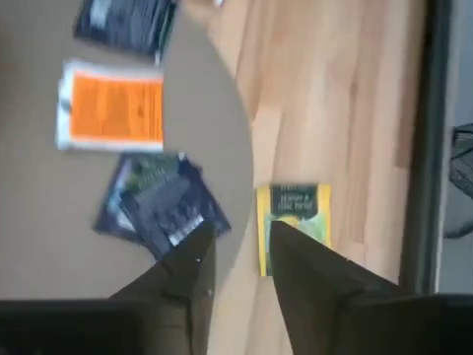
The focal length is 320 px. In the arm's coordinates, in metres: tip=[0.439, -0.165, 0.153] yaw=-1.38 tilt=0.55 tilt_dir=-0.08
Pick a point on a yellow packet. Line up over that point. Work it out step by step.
Yellow packet: at (295, 213)
Spot straight below the gripper: (198, 234)
Offset right in the picture ≈ 0.083 m
Offset up in the picture ≈ 0.018 m
Picture right, in the arm's axes = (cos(yaw), sin(yaw)) = (cos(-1.38), sin(-1.38)) = (0.190, -0.982)
Picture up, in the arm's axes = (-sin(yaw), cos(yaw)) = (0.982, 0.190)
Move = offset right × picture right + offset up × picture up = 0.083 × (0.190, -0.982) + 0.018 × (0.982, 0.190) = (0.033, -0.078) m
Goal = tip + move = (0.439, -0.165) + (0.033, -0.078) = (0.472, -0.243) m
Length of the move = √(0.033² + (-0.078)²) = 0.085 m
Already lined up (within 0.02 m)? 0.085 ≥ 0.02, so no
